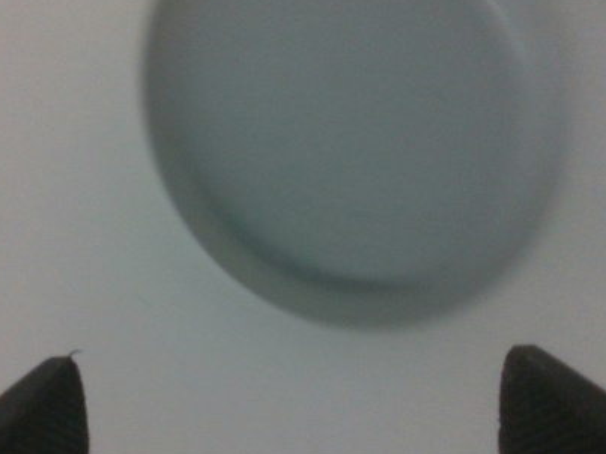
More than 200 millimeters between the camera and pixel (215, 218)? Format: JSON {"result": true}
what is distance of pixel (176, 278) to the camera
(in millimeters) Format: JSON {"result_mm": 284}
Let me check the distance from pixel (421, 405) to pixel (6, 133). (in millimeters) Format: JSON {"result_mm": 211}
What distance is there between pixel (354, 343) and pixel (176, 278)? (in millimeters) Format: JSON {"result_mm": 83}
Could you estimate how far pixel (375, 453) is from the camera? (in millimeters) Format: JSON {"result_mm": 299}
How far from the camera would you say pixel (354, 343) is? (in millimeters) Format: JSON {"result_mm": 300}
